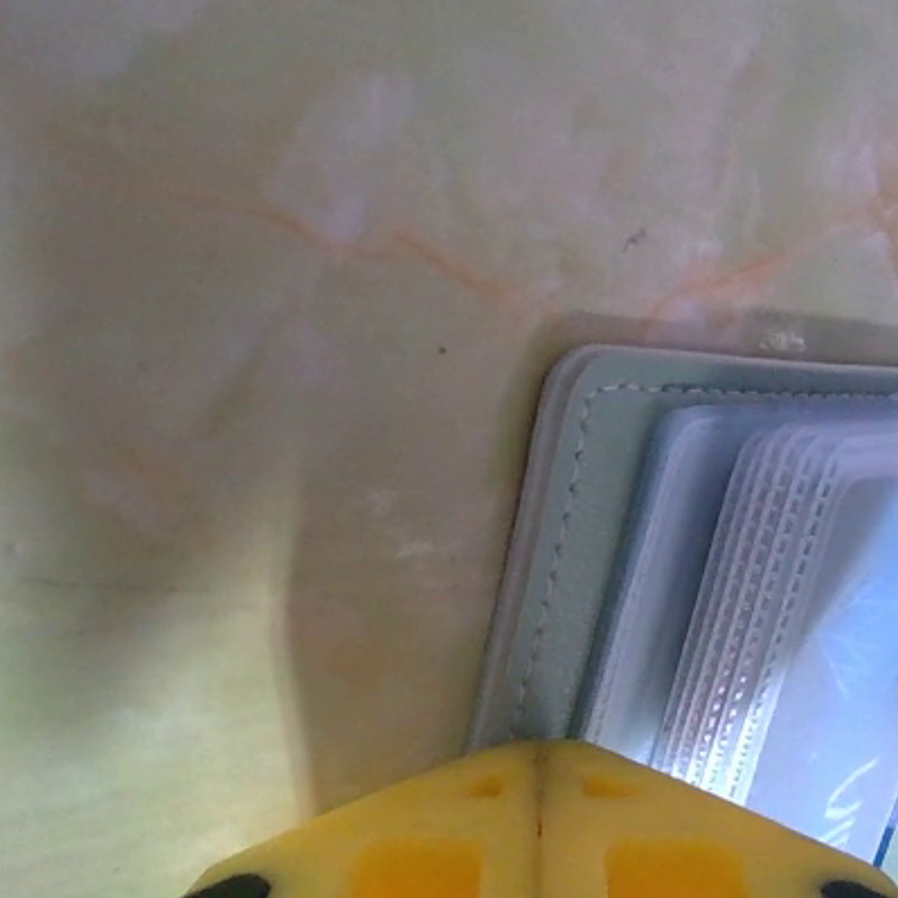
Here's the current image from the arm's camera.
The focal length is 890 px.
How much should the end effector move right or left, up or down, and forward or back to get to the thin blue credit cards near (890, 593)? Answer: Right by 4.2 cm / up by 0.6 cm / forward by 1.7 cm
